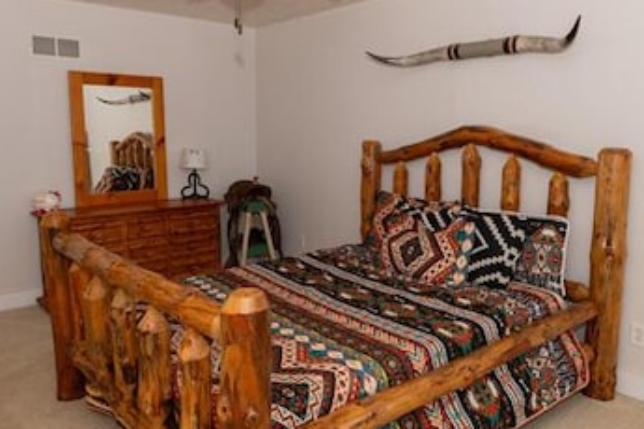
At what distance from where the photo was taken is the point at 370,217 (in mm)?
3937

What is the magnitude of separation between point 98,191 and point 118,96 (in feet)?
2.62

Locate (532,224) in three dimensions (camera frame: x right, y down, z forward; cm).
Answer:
(113, 5, 294)

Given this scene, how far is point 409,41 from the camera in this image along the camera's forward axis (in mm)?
3812

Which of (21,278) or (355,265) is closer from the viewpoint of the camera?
(355,265)

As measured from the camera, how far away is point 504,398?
2423mm

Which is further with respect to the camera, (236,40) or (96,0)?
(236,40)

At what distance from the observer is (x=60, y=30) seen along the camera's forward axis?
13.6 feet

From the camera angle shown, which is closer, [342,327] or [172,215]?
[342,327]

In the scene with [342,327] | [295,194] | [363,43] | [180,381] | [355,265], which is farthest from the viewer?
[295,194]

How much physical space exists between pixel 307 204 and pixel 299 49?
1342 mm

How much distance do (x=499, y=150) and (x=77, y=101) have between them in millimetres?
3182

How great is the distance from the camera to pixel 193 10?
444cm

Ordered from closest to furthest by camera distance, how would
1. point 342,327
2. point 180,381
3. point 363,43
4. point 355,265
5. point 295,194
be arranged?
1. point 180,381
2. point 342,327
3. point 355,265
4. point 363,43
5. point 295,194

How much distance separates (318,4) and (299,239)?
2.01m

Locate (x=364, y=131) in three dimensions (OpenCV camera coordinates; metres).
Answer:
(0.33, -0.64, 4.22)

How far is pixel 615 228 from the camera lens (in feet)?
9.11

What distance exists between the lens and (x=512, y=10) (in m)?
3.23

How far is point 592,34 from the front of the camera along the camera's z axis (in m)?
2.91

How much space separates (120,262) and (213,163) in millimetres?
2978

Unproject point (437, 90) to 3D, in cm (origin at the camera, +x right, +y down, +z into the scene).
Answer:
(78, -84, 369)

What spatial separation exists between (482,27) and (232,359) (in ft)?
9.03

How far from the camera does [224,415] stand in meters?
1.53
